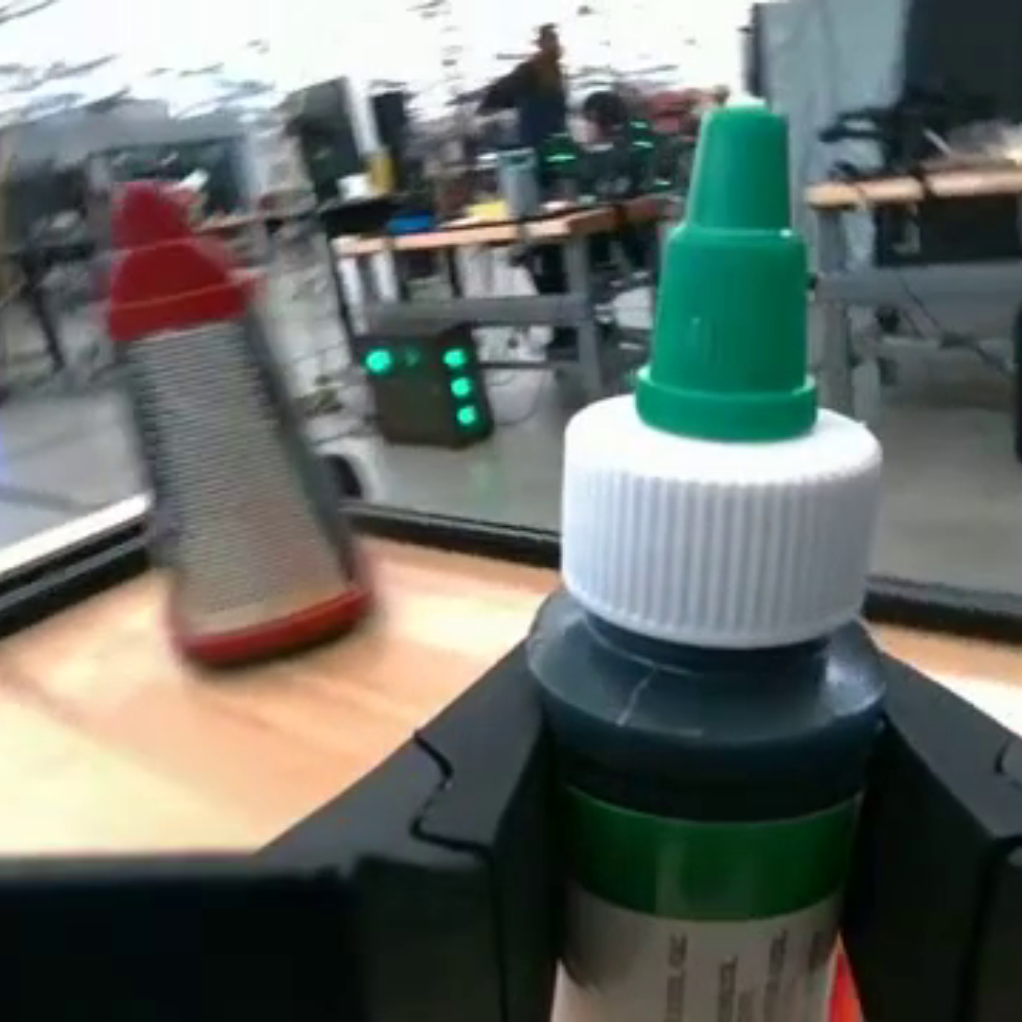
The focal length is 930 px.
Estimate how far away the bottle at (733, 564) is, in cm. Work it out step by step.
Real size ≈ 2.6 cm
Opposite edges: (563, 564), (867, 564)
Size in pixels = 867 − 563 = 304 px
Depth = focal length × real size ÷ size in pixels = 930 × 2.6 ÷ 304 = 8.0 cm
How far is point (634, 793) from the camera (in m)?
0.075
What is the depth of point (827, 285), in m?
3.144
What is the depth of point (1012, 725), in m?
0.376
